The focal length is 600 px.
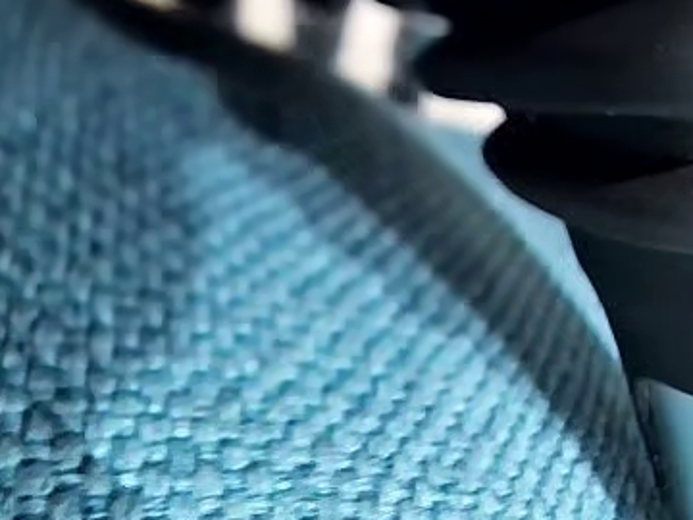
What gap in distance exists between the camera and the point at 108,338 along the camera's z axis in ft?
0.22

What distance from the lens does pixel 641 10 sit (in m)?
0.06

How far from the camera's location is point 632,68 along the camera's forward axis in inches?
2.28

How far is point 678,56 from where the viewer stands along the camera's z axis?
56mm

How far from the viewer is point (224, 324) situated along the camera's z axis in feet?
0.24

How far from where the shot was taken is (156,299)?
0.07m

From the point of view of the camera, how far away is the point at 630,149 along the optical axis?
0.228ft

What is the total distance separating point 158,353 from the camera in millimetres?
69

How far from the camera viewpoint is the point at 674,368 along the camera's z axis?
8.7cm

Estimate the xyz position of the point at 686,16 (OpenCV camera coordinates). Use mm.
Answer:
(29, -21, 55)
